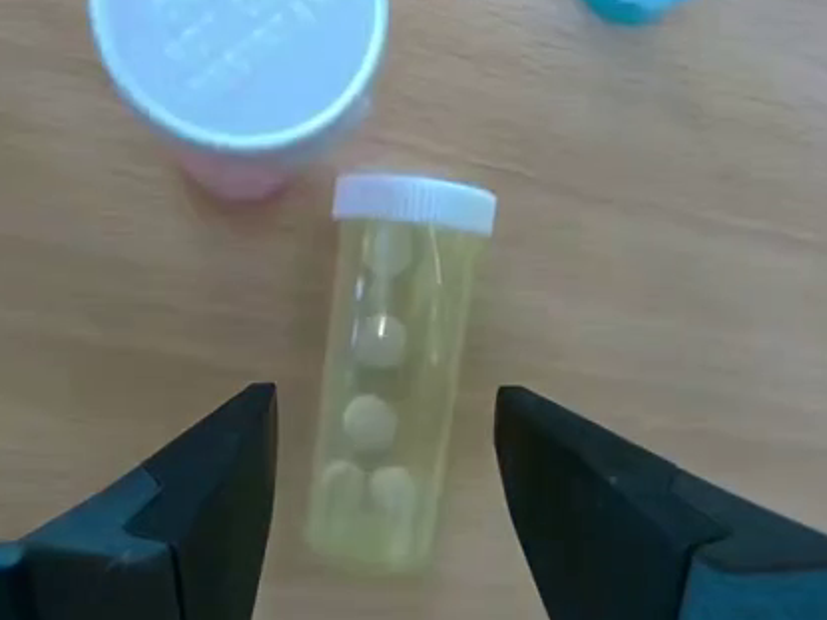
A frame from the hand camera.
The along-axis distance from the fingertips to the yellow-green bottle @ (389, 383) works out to 0.2 inches.
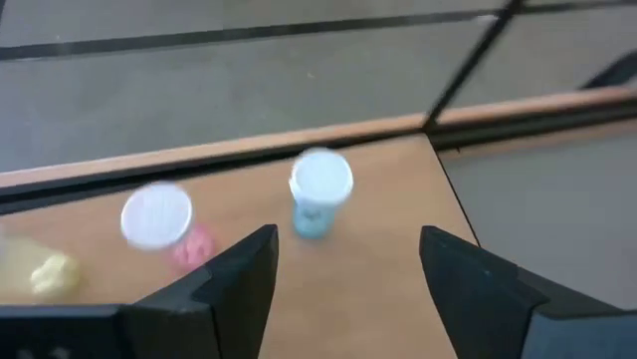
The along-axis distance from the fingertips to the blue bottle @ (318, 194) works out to 1.2 inches.
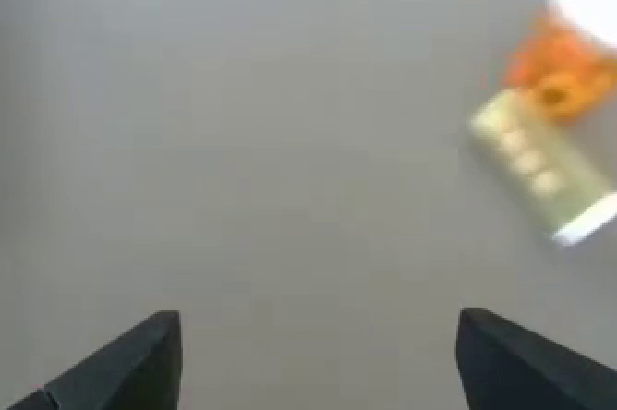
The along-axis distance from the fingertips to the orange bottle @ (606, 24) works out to 4.3 inches.
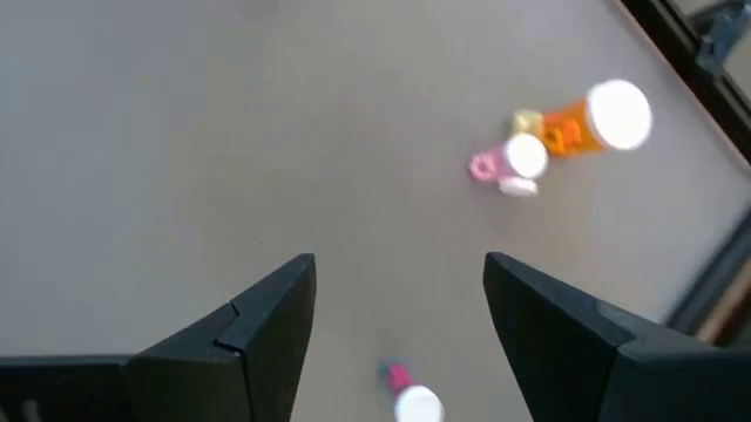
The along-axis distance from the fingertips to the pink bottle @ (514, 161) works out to 5.6 inches.
